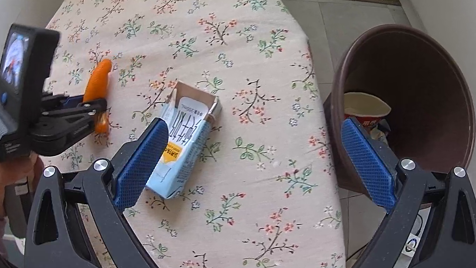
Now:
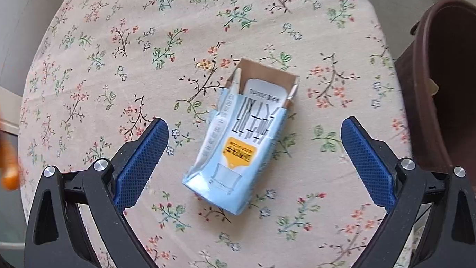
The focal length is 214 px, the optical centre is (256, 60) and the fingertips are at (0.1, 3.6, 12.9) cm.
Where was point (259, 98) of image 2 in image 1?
[188, 112]
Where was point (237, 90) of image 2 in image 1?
[173, 105]
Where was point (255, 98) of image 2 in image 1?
[185, 112]
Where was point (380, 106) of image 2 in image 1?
[297, 124]
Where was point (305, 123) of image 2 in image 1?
[228, 135]
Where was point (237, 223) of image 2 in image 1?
[174, 212]
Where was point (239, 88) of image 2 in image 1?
[175, 104]
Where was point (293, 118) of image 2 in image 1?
[219, 129]
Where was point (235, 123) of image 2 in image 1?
[171, 130]
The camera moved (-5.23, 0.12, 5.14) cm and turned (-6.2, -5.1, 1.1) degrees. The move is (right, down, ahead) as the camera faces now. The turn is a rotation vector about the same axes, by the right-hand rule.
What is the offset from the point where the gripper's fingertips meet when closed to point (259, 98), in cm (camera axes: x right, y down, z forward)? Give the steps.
Match in image 1: (188, 112)
Lens distortion: too large to triangulate
Depth by eye ~ 16.6 cm
Right of the camera = (x - centre x) * depth / focal length = (259 - 256) * 16.6 / 214 = 0.2 cm
Down from the camera = (y - centre y) * depth / focal length = (98 - 60) * 16.6 / 214 = 2.9 cm
Offset = (right, down, depth) - fingertips = (0.2, 2.9, 16.6) - (0.1, 3.6, 12.9) = (0.1, -0.7, 3.7) cm
Between the fingers? no
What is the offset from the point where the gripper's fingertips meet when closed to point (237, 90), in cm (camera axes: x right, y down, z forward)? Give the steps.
Match in image 1: (173, 105)
Lens distortion: too large to triangulate
Depth by eye ~ 17.2 cm
Right of the camera = (x - centre x) * depth / focal length = (237 - 256) * 17.2 / 214 = -1.5 cm
Down from the camera = (y - centre y) * depth / focal length = (90 - 60) * 17.2 / 214 = 2.4 cm
Offset = (right, down, depth) - fingertips = (-1.5, 2.4, 17.2) - (0.1, 3.6, 12.9) = (-1.6, -1.2, 4.3) cm
Between the fingers? no
